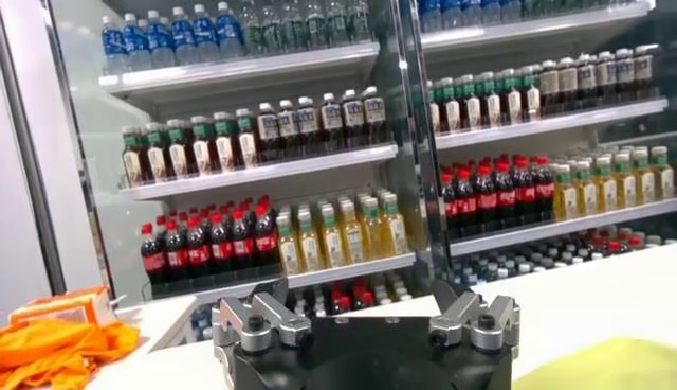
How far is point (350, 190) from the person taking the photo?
56.53 inches

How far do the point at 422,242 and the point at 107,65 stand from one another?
3.737ft

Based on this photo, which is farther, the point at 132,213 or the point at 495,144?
the point at 495,144

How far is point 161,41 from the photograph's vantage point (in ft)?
3.608

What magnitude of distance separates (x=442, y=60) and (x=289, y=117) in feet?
2.281

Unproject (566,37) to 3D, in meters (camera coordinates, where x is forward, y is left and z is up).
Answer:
(1.345, -0.886, 0.632)

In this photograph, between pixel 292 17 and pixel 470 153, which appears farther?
pixel 470 153

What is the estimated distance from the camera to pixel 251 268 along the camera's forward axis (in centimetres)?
113.4

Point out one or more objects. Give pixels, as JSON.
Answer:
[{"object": "shirt", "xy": [614, 366]}]

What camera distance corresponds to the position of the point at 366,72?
1305 millimetres

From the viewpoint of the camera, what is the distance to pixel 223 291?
1093 millimetres

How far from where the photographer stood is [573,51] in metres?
1.489

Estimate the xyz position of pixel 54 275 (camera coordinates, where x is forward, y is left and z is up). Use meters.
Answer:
(1.617, 1.331, -0.348)

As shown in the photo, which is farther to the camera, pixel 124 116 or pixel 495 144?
pixel 495 144

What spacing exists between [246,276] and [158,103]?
2.470 feet

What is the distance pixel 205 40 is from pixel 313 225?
689 millimetres

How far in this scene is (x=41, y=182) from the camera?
62.48 inches

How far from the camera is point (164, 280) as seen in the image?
43.47 inches
